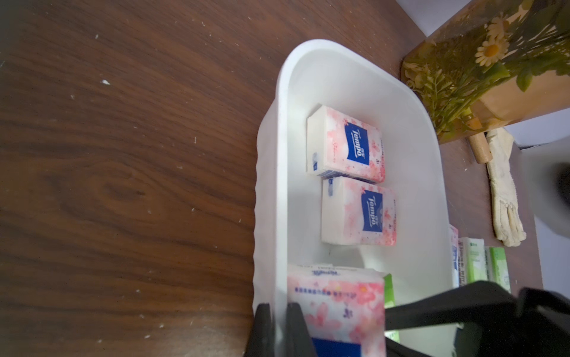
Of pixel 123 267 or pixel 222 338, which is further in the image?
pixel 222 338

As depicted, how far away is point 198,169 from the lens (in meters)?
0.14

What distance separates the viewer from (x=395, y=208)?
19.6 cm

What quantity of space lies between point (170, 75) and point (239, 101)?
49mm

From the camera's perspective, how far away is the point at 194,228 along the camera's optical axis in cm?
13.3

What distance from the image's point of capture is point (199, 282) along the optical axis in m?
0.13

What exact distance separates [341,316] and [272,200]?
58 mm

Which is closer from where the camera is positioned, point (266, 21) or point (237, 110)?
point (237, 110)

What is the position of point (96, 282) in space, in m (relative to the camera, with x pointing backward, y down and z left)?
(-0.106, 0.044, 0.101)

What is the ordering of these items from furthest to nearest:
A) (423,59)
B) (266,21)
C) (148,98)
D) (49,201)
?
(423,59)
(266,21)
(148,98)
(49,201)

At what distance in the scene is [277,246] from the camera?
9.1 cm

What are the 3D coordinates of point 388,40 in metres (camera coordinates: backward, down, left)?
(-0.295, -0.212, -0.153)

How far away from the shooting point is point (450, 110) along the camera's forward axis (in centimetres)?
26.6

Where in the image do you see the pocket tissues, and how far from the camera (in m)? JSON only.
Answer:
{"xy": [359, 213], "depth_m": 0.168}

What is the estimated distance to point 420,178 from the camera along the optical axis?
185mm

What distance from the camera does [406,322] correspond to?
0.11 m

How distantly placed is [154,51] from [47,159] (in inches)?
3.46

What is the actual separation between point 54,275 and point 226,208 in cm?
9.1
